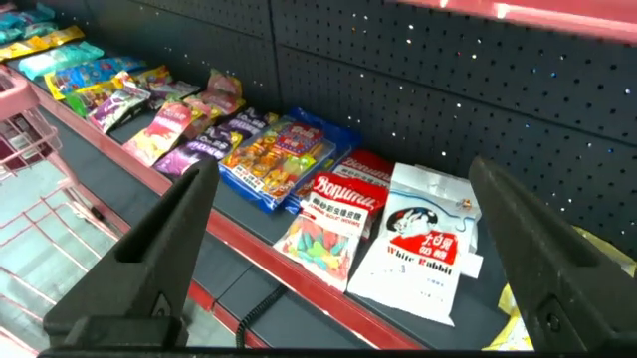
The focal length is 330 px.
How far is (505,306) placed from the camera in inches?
16.91

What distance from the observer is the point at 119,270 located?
0.075 metres

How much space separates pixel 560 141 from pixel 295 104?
0.481 metres

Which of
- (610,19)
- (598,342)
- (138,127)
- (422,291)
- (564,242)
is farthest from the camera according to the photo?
(138,127)

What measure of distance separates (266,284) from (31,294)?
0.810 m

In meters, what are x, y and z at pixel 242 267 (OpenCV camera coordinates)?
(-0.213, 0.236, 0.906)

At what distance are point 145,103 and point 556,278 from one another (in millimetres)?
872

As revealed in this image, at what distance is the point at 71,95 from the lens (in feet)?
2.643

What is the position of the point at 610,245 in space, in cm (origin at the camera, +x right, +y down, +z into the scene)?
(42.4, 9.2, 48.0)

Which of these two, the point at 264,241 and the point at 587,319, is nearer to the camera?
the point at 587,319

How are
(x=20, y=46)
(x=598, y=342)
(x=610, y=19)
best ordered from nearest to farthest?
(x=598, y=342), (x=610, y=19), (x=20, y=46)

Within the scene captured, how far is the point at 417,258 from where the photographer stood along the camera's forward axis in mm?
451

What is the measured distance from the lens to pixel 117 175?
114.4 centimetres

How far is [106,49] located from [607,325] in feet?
4.421

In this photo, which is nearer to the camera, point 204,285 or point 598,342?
point 598,342

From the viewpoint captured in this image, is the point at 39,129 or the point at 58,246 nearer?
the point at 39,129

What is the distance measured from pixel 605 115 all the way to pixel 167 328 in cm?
52.2

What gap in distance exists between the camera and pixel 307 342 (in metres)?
0.767

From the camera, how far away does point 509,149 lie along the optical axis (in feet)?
1.643

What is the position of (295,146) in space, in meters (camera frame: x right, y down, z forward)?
(-0.046, -0.066, 0.622)

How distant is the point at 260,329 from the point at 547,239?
2.692ft

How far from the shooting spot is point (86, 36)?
114.9 cm

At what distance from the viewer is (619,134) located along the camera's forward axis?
15.99 inches
